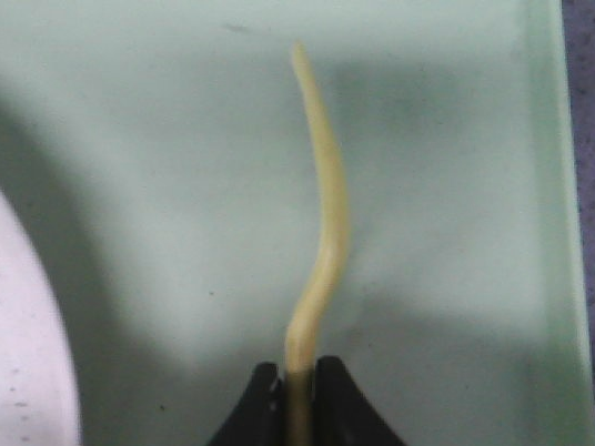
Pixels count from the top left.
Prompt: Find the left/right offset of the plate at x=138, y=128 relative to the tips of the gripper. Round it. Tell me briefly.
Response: Best guess: 4 cm left.

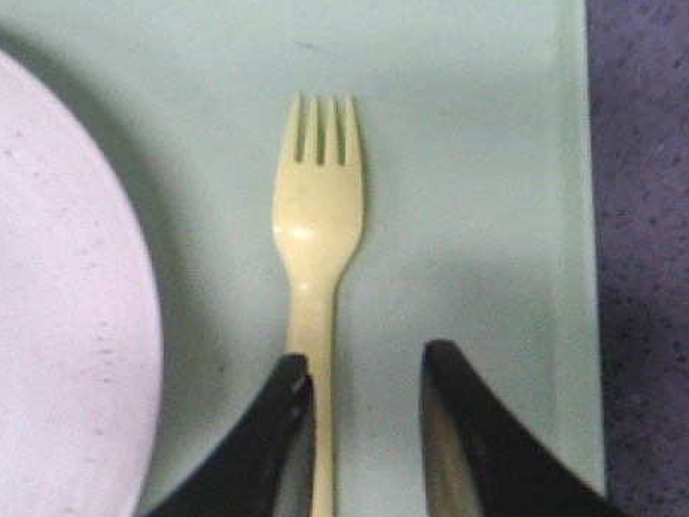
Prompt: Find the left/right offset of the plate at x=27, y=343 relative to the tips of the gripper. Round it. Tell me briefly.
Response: Best guess: 10 cm left.

